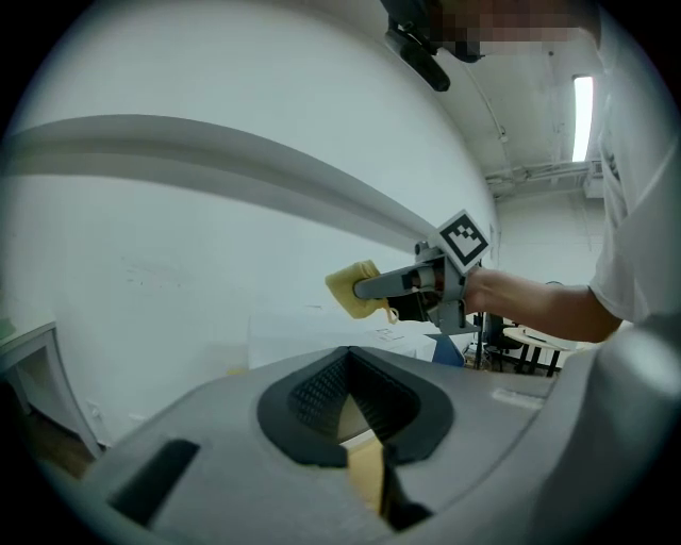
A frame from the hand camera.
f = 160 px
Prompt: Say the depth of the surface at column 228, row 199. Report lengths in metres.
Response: 0.468 metres.

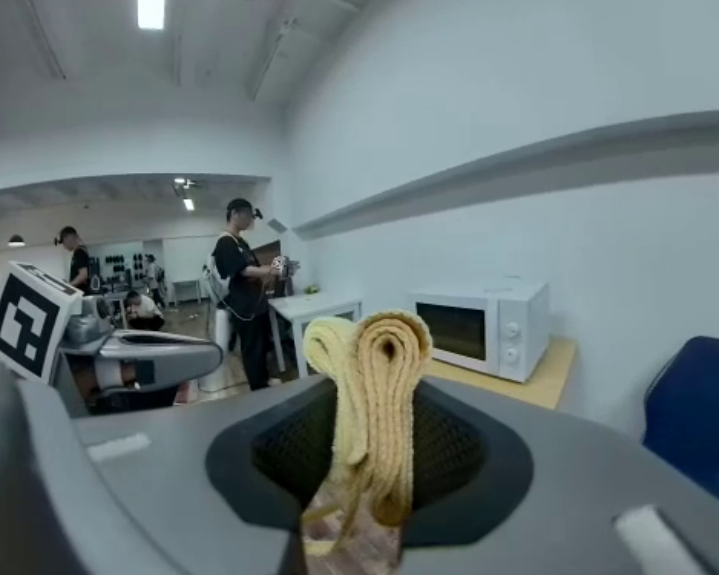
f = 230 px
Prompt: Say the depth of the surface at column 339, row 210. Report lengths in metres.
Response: 1.859 metres.

